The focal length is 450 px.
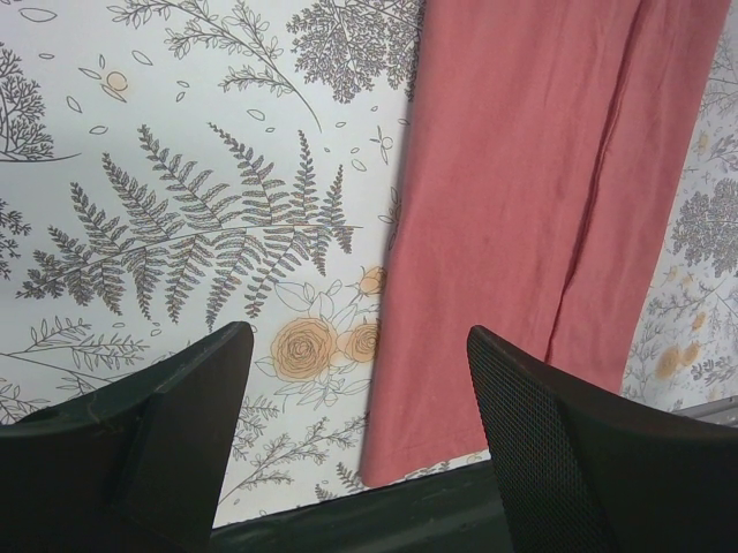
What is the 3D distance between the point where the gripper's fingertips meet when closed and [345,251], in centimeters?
11.2

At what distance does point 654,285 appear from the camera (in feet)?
1.339

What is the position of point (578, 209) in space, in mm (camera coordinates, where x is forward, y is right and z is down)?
(328, 159, -52)

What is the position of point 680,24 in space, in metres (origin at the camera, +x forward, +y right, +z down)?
(0.319, 0.229, -0.183)

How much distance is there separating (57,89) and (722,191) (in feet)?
1.690

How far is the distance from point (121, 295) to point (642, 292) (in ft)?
1.303

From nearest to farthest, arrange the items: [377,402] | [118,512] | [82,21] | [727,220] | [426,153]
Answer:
[118,512], [82,21], [426,153], [377,402], [727,220]

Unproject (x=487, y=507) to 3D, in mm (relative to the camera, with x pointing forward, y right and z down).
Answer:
(391, 111, 198)

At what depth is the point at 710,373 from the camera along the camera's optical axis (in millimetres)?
517

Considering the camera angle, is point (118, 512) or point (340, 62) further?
point (340, 62)

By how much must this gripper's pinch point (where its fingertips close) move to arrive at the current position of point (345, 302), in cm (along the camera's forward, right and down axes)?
(11.6, -0.7, -0.5)

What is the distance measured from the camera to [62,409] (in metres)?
0.078

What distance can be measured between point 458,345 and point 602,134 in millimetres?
182

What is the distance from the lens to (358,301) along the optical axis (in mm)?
269

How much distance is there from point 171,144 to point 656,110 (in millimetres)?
338

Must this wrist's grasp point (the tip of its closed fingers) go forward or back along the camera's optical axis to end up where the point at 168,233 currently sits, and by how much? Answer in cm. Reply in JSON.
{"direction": "forward", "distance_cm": 6.1}

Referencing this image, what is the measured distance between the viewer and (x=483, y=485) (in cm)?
38.2

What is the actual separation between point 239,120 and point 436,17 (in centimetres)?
11.8

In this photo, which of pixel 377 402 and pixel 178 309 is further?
pixel 377 402

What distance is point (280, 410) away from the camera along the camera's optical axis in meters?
0.266

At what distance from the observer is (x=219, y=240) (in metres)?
0.222

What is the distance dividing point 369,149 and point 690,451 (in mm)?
217

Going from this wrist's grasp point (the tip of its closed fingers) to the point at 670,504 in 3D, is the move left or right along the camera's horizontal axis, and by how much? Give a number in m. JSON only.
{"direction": "right", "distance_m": 0.040}

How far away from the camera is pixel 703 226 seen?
16.47 inches

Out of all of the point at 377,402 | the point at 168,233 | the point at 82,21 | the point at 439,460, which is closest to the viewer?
the point at 82,21

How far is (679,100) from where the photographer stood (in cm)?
34.2

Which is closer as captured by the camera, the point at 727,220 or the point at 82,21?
the point at 82,21
